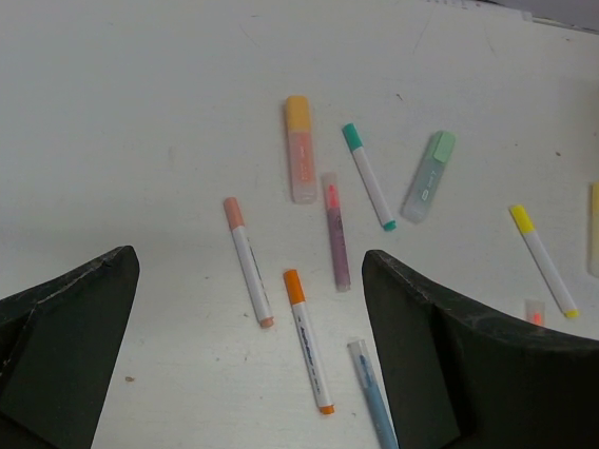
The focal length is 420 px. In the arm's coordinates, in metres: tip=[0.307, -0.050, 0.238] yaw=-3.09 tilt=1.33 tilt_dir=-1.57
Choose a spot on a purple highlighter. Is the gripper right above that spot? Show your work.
Purple highlighter: at (340, 260)
Going straight down, the gripper lands at: (206, 342)
Error right in the picture ~ 0.118 m
Error up in the picture ~ 0.075 m
Picture right, in the arm's axes = (cos(yaw), sin(yaw)) = (cos(-3.09), sin(-3.09)) = (-0.999, -0.052)
Picture up, in the arm's axes = (-sin(yaw), cos(yaw)) = (0.052, -0.999)
Move = error right * picture right + error up * picture up = 0.118 * (-0.999, -0.052) + 0.075 * (0.052, -0.999) = (-0.114, -0.081) m
Target = tip + move = (0.307, -0.050) + (-0.114, -0.081) = (0.193, -0.131) m
Length of the move = sqrt((-0.114)**2 + (-0.081)**2) = 0.140 m
Lined up (within 0.02 m)? 0.140 >= 0.02, so no
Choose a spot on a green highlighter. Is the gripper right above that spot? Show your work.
Green highlighter: at (441, 147)
Going straight down, the gripper lands at: (206, 342)
Error right in the picture ~ 0.239 m
Error up in the picture ~ 0.206 m
Picture right, in the arm's axes = (cos(yaw), sin(yaw)) = (cos(-3.09), sin(-3.09)) = (-0.999, -0.052)
Picture up, in the arm's axes = (-sin(yaw), cos(yaw)) = (0.052, -0.999)
Move = error right * picture right + error up * picture up = 0.239 * (-0.999, -0.052) + 0.206 * (0.052, -0.999) = (-0.228, -0.218) m
Target = tip + move = (0.307, -0.050) + (-0.228, -0.218) = (0.079, -0.268) m
Length of the move = sqrt((-0.228)**2 + (-0.218)**2) = 0.315 m
Lined up (within 0.02 m)? 0.315 >= 0.02, so no
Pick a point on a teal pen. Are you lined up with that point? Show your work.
Teal pen: at (359, 350)
Going straight down, the gripper lands at: (206, 342)
Error right in the picture ~ 0.132 m
Error up in the picture ~ -0.005 m
Picture right, in the arm's axes = (cos(yaw), sin(yaw)) = (cos(-3.09), sin(-3.09)) = (-0.999, -0.052)
Picture up, in the arm's axes = (-sin(yaw), cos(yaw)) = (0.052, -0.999)
Move = error right * picture right + error up * picture up = 0.132 * (-0.999, -0.052) + (-0.005) * (0.052, -0.999) = (-0.132, -0.002) m
Target = tip + move = (0.307, -0.050) + (-0.132, -0.002) = (0.175, -0.052) m
Length of the move = sqrt((-0.132)**2 + (-0.002)**2) = 0.132 m
Lined up (within 0.02 m)? 0.132 >= 0.02, so no
